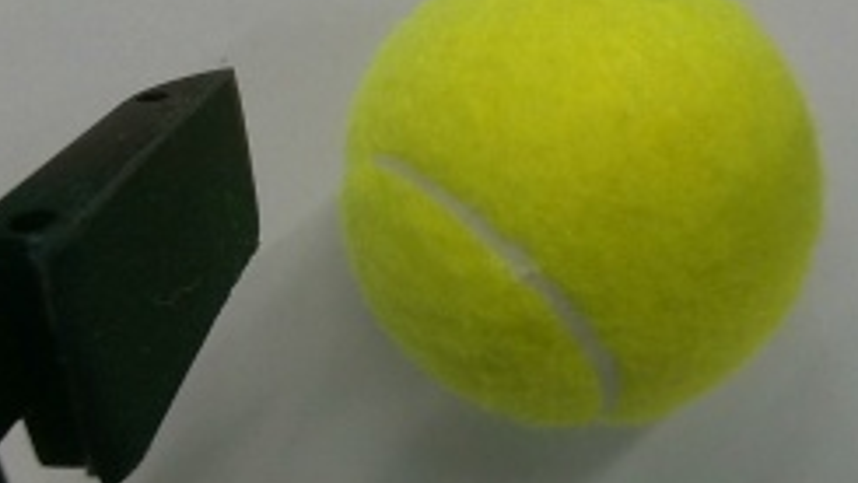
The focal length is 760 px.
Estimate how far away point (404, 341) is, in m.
0.095
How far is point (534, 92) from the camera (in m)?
0.080
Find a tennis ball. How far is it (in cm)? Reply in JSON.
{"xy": [583, 201], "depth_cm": 7.9}
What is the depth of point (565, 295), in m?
0.081
